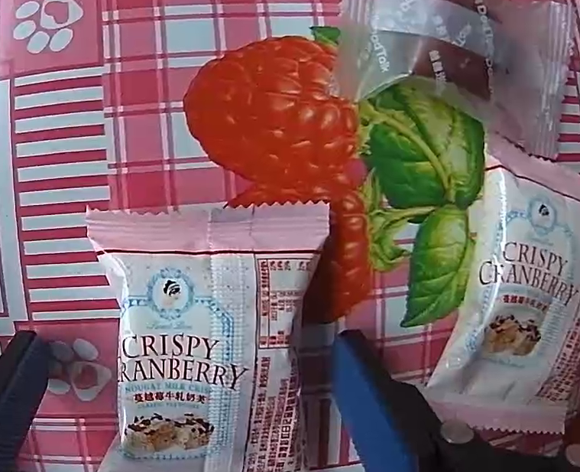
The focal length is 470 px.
- Which sits closer to the camera, pixel 166,467 or pixel 339,457, in this frame?
- Pixel 166,467.
- In this picture, how far from the camera is pixel 261,332?
- Approx. 108 mm.
- How far away from the viewer does pixel 501,415 sit?
- Approx. 121 mm.
- What is the distance between pixel 113,12 and pixel 355,252, measured point to point?
- Approx. 88 mm.
- From the camera's point of view, is pixel 113,12 more than 200 mm away?
- No.
